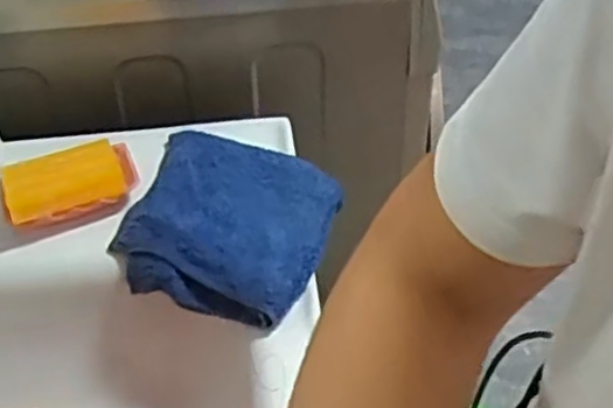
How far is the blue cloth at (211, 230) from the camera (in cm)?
73.2
